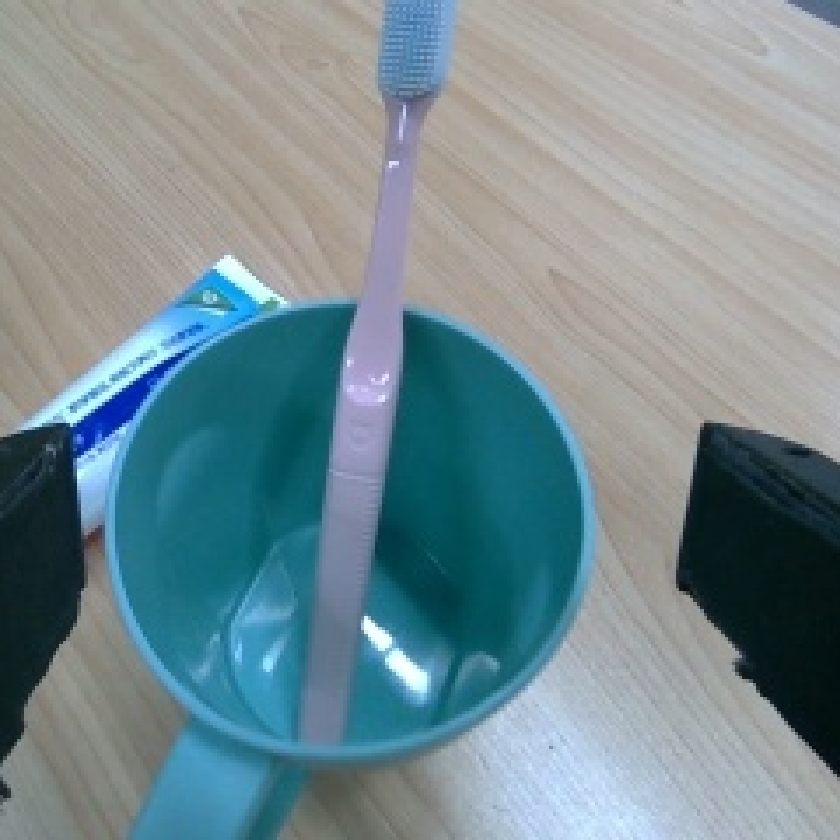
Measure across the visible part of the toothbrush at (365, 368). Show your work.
Real span ≈ 1.1 cm
Edge pixels: (343, 366), (399, 373)
Span in pixels = sqrt((399 - 343)^2 + (373 - 366)^2) = 56 px
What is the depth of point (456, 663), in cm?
20.9
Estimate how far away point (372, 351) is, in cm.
15.1
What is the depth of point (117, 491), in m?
0.142
